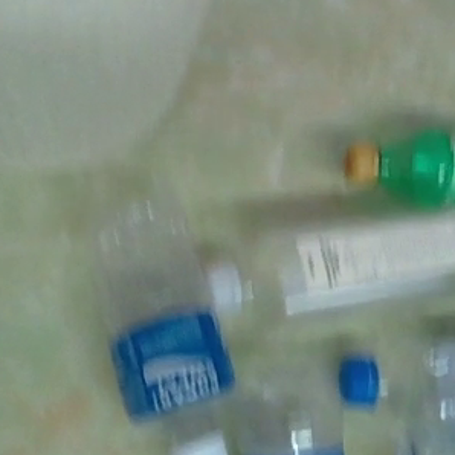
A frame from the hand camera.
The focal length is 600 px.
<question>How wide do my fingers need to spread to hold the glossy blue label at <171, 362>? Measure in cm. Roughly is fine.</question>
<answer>Around 6 centimetres, I'd say.</answer>
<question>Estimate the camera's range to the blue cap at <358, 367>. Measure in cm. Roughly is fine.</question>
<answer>It's about 36 centimetres away.</answer>
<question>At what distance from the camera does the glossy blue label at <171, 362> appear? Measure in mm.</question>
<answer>The glossy blue label at <171, 362> sits about 315 millimetres away.</answer>
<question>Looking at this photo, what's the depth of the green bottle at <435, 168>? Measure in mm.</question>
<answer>Somewhere near 410 millimetres.</answer>
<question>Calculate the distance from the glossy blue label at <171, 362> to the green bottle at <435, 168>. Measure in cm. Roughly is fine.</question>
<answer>About 22 centimetres.</answer>
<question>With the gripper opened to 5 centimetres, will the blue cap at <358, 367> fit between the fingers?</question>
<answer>yep</answer>
